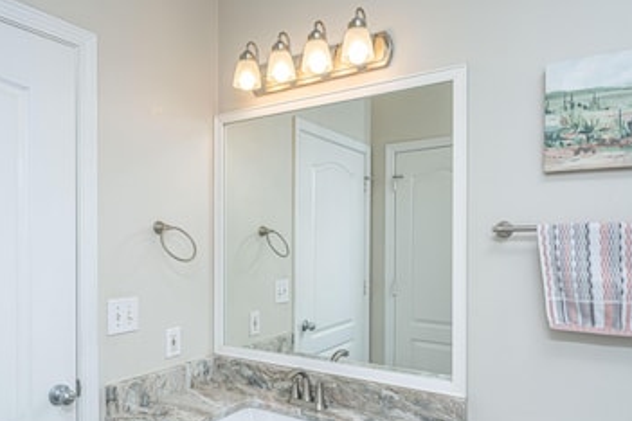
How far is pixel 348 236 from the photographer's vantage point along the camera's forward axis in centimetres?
177

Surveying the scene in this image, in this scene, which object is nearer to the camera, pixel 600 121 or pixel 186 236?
pixel 600 121

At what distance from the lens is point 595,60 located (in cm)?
135

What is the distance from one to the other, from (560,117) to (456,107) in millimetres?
289

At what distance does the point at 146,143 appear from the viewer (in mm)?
1694

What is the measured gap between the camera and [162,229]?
172 centimetres

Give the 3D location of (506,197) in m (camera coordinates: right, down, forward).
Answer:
(0.56, -0.03, 1.44)

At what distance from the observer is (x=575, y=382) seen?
4.30 ft

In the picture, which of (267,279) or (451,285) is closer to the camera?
(451,285)

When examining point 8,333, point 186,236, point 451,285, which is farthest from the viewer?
point 186,236

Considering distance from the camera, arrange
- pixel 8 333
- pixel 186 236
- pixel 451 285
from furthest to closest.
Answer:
pixel 186 236 > pixel 451 285 > pixel 8 333

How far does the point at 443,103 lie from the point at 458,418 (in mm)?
989

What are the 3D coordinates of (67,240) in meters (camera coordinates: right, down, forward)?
(-0.79, 0.10, 1.39)

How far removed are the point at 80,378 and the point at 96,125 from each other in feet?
2.73

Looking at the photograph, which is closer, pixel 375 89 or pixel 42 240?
pixel 42 240

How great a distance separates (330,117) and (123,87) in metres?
0.76

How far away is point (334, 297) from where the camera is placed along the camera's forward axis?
178cm

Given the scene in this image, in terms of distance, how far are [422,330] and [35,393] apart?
123 centimetres

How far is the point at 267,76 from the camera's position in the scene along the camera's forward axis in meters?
1.85

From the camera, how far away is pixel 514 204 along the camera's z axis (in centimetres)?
143

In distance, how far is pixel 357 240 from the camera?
1749mm

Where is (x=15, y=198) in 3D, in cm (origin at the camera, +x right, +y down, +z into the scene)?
(-87, -3, 127)

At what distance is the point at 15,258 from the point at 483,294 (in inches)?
54.9
